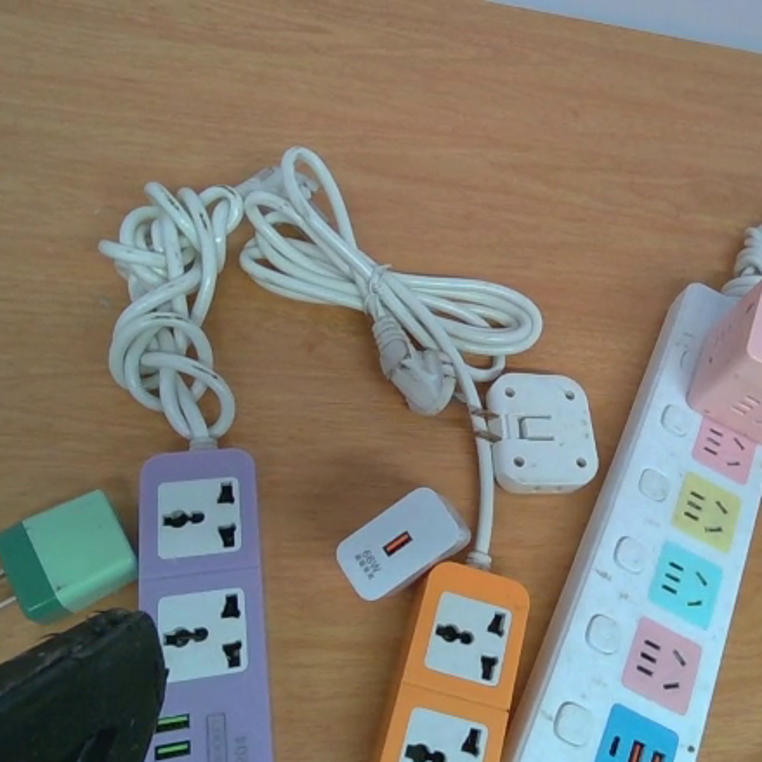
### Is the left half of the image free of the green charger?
no

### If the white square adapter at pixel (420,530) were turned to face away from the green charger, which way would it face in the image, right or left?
right

